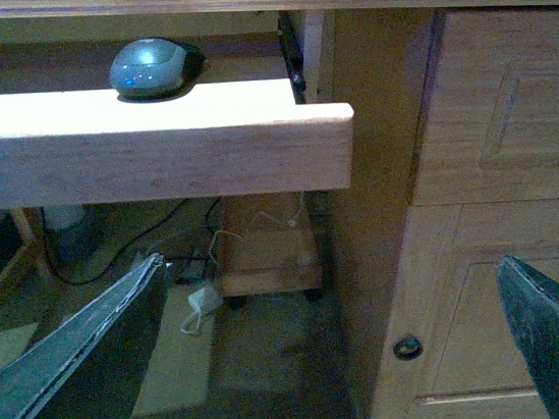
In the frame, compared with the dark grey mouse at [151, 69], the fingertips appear lower.
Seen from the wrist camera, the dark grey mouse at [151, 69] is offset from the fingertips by 10.4 centimeters left.
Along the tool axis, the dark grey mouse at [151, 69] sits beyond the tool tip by 19.2 centimeters.
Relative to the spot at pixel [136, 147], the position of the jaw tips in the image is lower.
